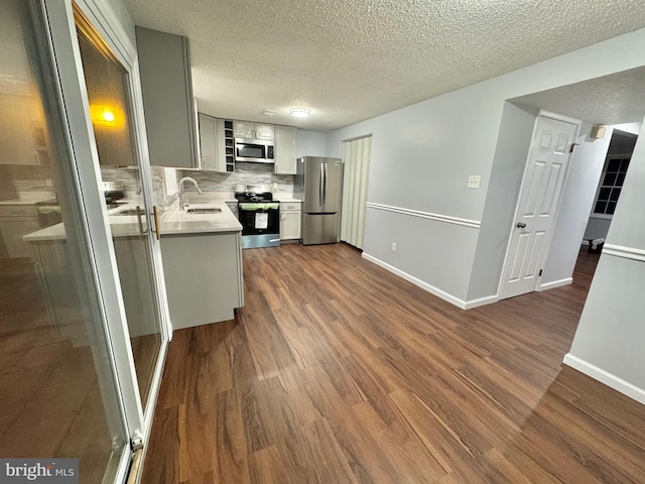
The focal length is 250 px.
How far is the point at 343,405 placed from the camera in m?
1.45

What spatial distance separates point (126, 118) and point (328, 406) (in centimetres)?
202

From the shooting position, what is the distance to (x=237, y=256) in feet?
7.13

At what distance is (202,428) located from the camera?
128 centimetres

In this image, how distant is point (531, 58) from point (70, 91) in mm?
2743

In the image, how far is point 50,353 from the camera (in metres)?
0.69

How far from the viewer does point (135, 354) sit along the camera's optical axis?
1.22 metres

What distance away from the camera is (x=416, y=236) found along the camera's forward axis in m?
3.13

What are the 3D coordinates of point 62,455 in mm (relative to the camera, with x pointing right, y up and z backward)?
(-764, -628, -729)

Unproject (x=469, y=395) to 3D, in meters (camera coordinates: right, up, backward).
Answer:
(0.92, -0.96, -1.55)

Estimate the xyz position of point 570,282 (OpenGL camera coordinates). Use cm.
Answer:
(347, -57, -345)

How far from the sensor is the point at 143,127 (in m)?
1.63

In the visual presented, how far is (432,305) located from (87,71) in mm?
3028

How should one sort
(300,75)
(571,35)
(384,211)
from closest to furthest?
(571,35) → (300,75) → (384,211)

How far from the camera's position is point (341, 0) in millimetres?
1326

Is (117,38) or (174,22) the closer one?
(117,38)

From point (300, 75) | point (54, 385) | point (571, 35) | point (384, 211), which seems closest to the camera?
point (54, 385)

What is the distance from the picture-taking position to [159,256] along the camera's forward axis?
1.83 m

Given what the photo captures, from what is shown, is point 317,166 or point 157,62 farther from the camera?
point 317,166

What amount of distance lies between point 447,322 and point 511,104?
2053mm

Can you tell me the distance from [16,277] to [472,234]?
116 inches

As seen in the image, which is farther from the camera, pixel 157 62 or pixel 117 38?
pixel 157 62

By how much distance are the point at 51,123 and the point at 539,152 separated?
3.54 metres
